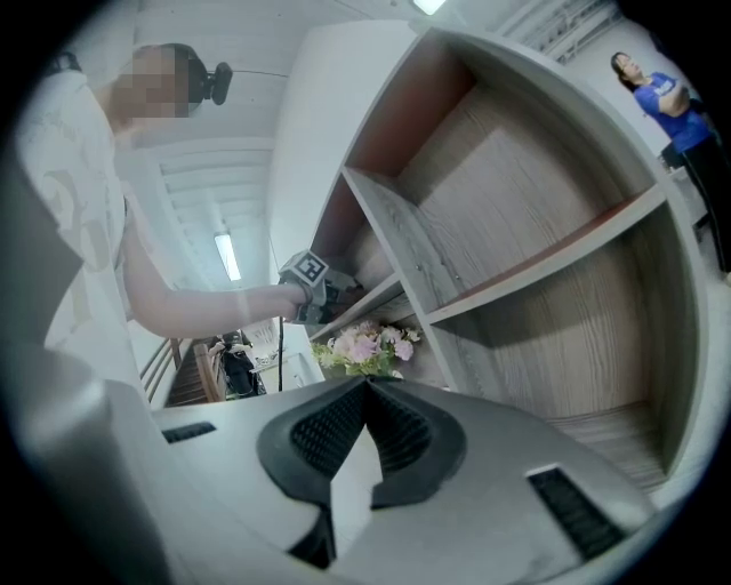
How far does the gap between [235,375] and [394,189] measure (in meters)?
2.15

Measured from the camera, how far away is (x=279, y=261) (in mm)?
1656

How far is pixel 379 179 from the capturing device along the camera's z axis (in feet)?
0.96

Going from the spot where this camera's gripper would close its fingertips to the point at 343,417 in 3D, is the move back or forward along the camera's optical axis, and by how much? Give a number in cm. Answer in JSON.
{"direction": "back", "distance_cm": 2.6}

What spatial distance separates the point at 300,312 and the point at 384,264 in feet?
0.75

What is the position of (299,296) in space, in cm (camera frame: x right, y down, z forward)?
(-13.5, 1.5, 33.7)

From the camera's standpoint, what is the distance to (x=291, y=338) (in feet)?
6.79

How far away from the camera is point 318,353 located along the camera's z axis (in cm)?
45.6

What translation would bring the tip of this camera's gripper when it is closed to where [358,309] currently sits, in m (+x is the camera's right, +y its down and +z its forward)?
(-0.009, -0.015, 0.219)

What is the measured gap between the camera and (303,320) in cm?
33.7

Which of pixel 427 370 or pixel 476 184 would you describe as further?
pixel 427 370

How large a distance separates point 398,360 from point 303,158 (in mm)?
1021

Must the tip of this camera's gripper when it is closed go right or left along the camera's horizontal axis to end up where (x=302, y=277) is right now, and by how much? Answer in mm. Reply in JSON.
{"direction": "left", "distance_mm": 121}

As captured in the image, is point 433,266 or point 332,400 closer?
point 332,400

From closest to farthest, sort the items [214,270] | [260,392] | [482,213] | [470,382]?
1. [470,382]
2. [482,213]
3. [260,392]
4. [214,270]

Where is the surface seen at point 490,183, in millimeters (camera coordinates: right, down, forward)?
(186, -158, 201)

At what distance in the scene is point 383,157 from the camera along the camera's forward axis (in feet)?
0.88

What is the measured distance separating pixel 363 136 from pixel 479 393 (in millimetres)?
416

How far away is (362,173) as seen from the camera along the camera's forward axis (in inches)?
10.84

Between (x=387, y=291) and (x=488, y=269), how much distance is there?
165 mm

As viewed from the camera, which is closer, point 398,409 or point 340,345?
point 398,409

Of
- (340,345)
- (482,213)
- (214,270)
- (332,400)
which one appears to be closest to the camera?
(332,400)

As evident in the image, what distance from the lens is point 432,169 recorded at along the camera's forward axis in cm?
26.7

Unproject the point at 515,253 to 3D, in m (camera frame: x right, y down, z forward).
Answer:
(0.214, -0.052, 0.200)

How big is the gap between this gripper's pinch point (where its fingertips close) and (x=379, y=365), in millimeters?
333

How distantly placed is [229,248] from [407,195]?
2.40 meters

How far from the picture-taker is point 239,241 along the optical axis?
222.8cm
